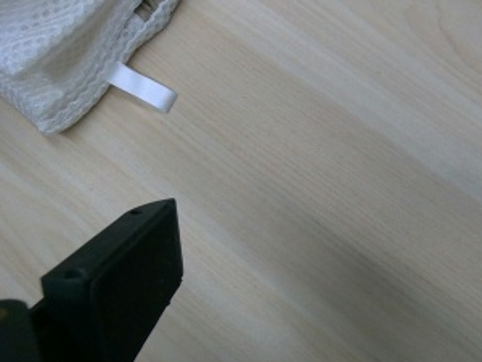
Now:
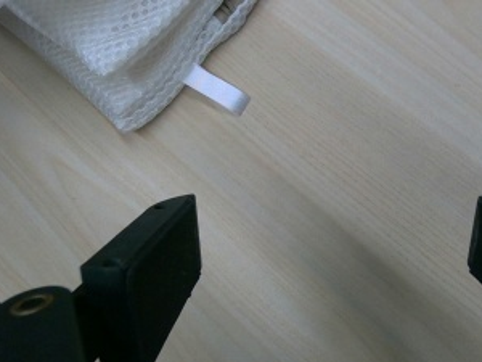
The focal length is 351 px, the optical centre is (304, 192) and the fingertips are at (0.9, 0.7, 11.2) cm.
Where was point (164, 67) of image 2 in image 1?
[86, 66]
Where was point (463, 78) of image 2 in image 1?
[383, 65]
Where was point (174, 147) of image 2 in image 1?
[102, 147]
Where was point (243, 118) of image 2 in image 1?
[171, 115]
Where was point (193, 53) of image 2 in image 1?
[116, 52]
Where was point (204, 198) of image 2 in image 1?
[137, 198]
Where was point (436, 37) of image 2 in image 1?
[356, 27]
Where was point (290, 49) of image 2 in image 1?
[215, 44]
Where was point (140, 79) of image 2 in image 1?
[62, 80]
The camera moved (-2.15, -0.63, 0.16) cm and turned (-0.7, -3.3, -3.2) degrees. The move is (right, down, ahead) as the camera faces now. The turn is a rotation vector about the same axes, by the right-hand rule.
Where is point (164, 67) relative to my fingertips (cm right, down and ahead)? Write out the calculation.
In image 1: (86, 66)
Lens distortion: small
With the camera's turn undone = (86, 66) rotated by (0.7, 3.3, 3.2) degrees = (119, 54)
Parallax in x = 119 − 164 = -45 px
Pixels from centre = 119 − 304 = -185 px
Depth = (focal length × move right − pixels from centre × move ahead) / parallax = (351 × (-2.15) − (-185) × 0.16) / (-45) = (-754.65 − (-29.6)) / (-45) = -725.05 / (-45) = 16.1 cm
Right of the camera = (x − centre x) × depth / focal length = (164 − 304) × 16.1 / 351 = -6.4 cm
Down from the camera = (y − centre y) × depth / focal length = (67 − 192) × 16.1 / 351 = -5.7 cm
From the fingertips = (right, down, depth) − fingertips = (-6.4, -5.7, 16.1) − (0.9, 0.7, 11.2) = (-7.3, -6.4, 4.9) cm
Is that point where the fingertips would close? no
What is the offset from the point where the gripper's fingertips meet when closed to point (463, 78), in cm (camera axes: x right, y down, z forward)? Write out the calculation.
In image 1: (383, 65)
Lens distortion: small
With the camera's turn undone = (383, 65) rotated by (0.7, 3.3, 3.2) degrees = (412, 63)
Parallax in x = 412 − 463 = -51 px
Pixels from centre = 412 − 304 = 108 px
Depth = (focal length × move right − pixels from centre × move ahead) / parallax = (351 × (-2.15) − 108 × 0.16) / (-51) = (-754.65 − 17.28) / (-51) = -771.93 / (-51) = 15.1 cm
Right of the camera = (x − centre x) × depth / focal length = (463 − 304) × 15.1 / 351 = 6.8 cm
Down from the camera = (y − centre y) × depth / focal length = (78 − 192) × 15.1 / 351 = -4.9 cm
From the fingertips = (right, down, depth) − fingertips = (6.8, -4.9, 15.1) − (0.9, 0.7, 11.2) = (5.9, -5.6, 3.9) cm
Is that point where the fingertips would close? no
